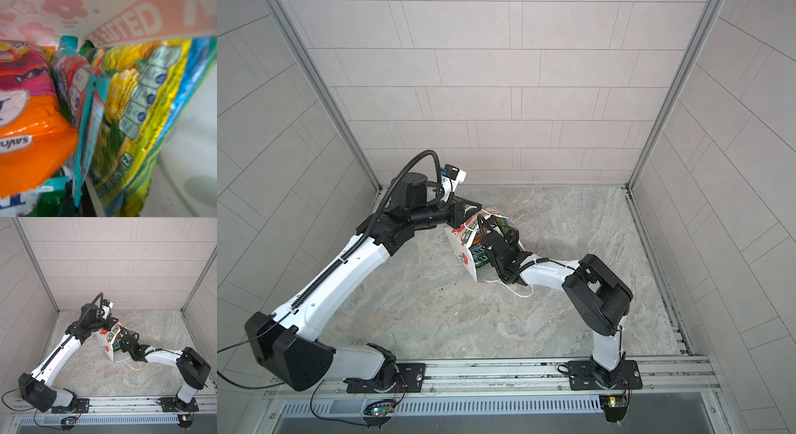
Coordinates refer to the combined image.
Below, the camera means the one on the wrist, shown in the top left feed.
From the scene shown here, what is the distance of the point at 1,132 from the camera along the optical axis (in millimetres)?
56

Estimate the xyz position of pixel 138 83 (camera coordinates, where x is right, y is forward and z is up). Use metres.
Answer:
(0.015, 0.071, 0.012)

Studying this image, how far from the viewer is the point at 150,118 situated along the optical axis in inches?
2.66

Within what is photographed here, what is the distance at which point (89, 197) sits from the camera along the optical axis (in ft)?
0.223

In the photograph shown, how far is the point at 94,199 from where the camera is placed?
0.376 ft

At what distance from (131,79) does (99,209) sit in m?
0.118

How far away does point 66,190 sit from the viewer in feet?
0.229

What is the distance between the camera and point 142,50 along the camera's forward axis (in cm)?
7.8

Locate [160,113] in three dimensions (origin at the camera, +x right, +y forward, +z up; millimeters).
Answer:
(23, 66, -3)

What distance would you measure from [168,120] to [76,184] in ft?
0.204

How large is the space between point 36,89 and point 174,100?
76 mm

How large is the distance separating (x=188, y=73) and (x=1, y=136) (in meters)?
0.095

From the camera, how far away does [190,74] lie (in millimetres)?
62

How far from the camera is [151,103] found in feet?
0.219

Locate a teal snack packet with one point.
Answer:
(84, 122)
